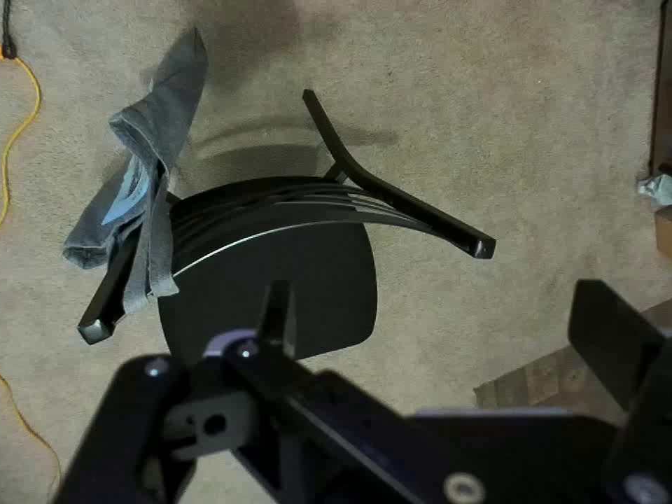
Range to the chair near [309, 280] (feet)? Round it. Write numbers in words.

three feet

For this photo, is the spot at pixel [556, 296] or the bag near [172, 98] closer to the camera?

the bag near [172, 98]

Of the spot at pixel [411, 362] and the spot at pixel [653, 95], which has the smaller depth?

the spot at pixel [653, 95]

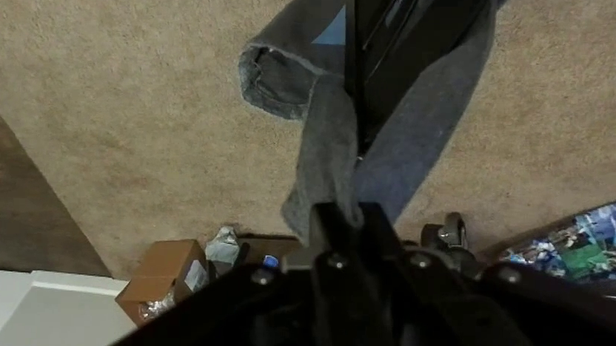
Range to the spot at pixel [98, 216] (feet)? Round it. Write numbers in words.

seven feet

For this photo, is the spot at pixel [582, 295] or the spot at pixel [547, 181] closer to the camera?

the spot at pixel [582, 295]

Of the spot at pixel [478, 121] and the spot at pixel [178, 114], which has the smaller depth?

the spot at pixel [478, 121]

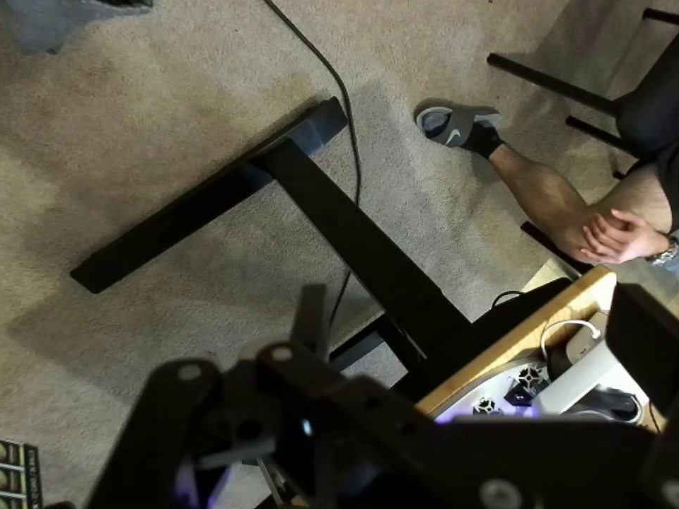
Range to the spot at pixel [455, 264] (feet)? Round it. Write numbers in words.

six feet

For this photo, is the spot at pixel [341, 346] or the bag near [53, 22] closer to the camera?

the bag near [53, 22]

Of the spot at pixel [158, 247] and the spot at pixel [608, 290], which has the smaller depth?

the spot at pixel [608, 290]

